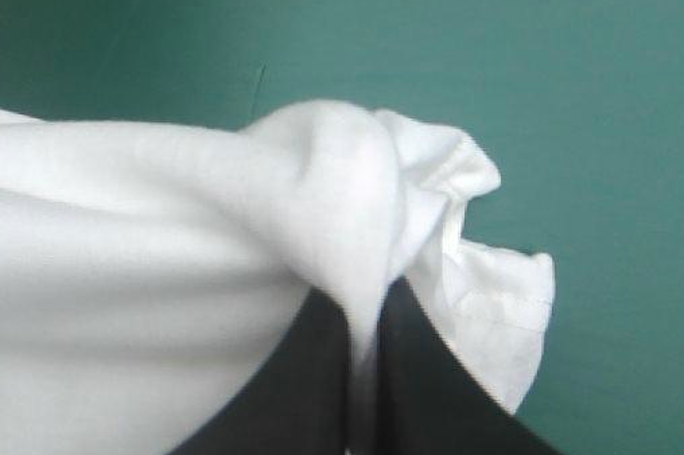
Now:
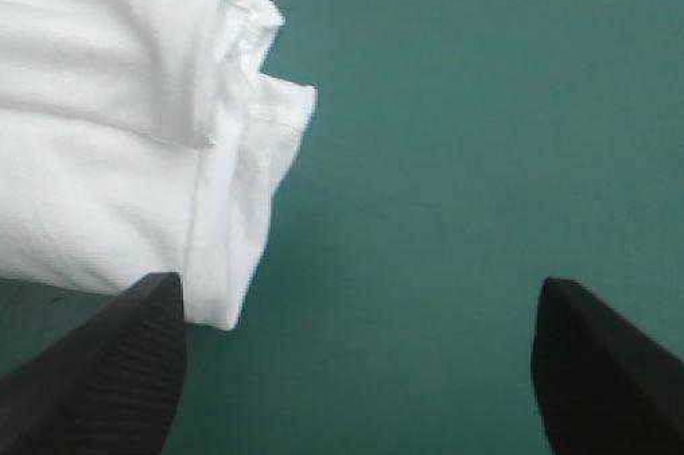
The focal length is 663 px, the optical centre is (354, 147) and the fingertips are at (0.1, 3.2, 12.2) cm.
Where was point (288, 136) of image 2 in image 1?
[527, 345]
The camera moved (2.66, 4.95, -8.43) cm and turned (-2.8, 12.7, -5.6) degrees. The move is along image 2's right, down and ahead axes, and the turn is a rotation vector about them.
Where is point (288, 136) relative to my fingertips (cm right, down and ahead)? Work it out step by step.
Match in image 1: (527, 345)
Lens distortion: small
Without the rotation = (527, 345) rotated by (2.8, -12.7, 5.6) degrees = (358, 313)
Parallax in y = 313 − 136 = 177 px
Pixels from centre = 313 − 147 = 166 px
Depth = (focal length × move down − pixels from centre × move ahead) / parallax = (663 × 4.95 − 166 × (-8.43)) / 177 = (3281.85 − (-1399.38)) / 177 = 4681.23 / 177 = 26.4 cm
Right of the camera = (x − centre x) × depth / focal length = (288 − 354) × 26.4 / 663 = -2.6 cm
Down from the camera = (y − centre y) × depth / focal length = (136 − 147) × 26.4 / 663 = -0.4 cm
From the fingertips = (right, down, depth) − fingertips = (-2.6, -0.4, 26.4) − (0.1, 3.2, 12.2) = (-2.7, -3.6, 14.2) cm
Between the fingers? no
